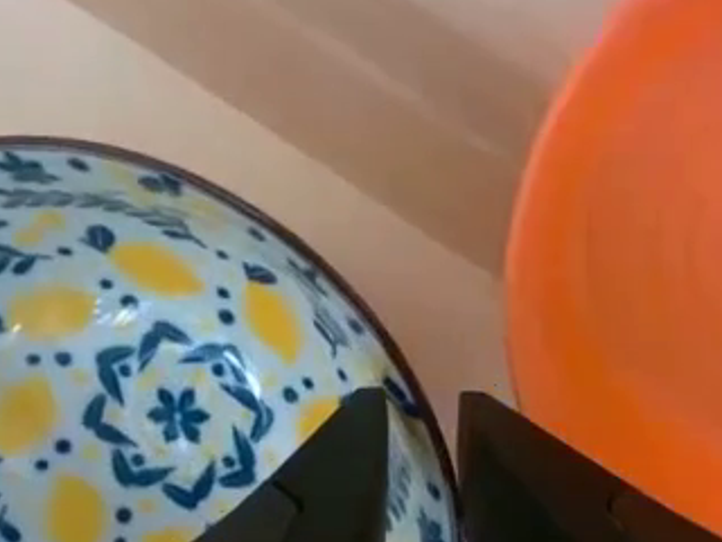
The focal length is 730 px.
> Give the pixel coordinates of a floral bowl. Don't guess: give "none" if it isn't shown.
(82, 389)
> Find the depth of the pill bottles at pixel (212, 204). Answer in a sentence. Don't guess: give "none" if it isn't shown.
none
